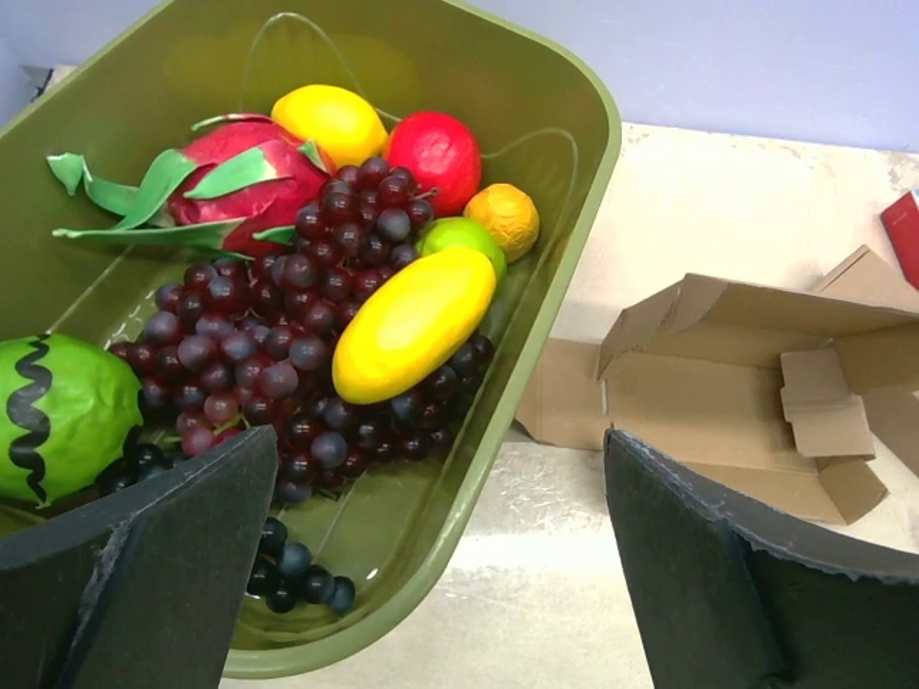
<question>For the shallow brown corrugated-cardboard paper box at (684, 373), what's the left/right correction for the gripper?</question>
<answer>The lateral move that lines the hand up with the shallow brown corrugated-cardboard paper box at (684, 373) is 188 millimeters to the right.</answer>
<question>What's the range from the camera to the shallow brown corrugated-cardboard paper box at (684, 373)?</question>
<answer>Relative to the camera, the shallow brown corrugated-cardboard paper box at (684, 373) sits at a depth of 462 millimeters.</answer>
